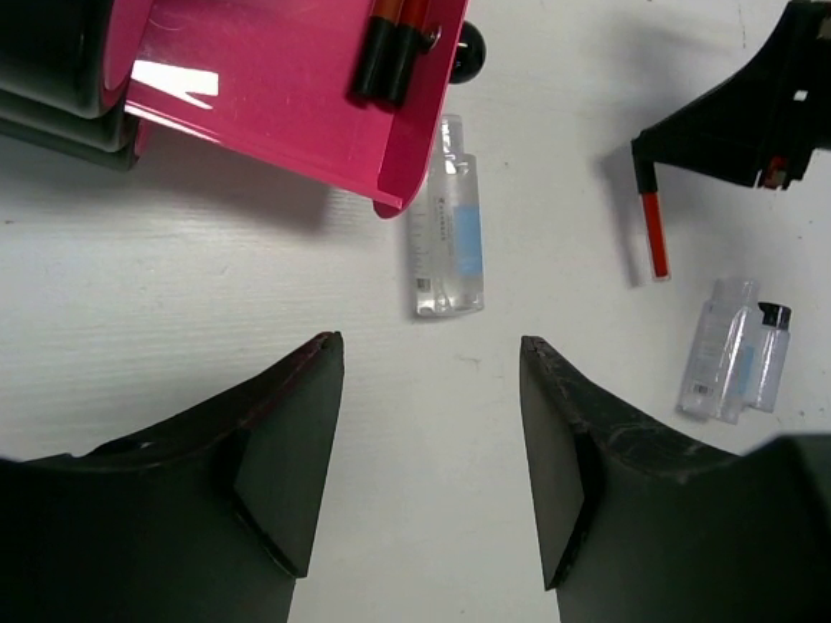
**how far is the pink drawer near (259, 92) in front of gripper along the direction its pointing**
about 13.6 cm

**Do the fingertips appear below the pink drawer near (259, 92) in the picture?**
yes

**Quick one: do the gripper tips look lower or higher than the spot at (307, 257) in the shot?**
lower

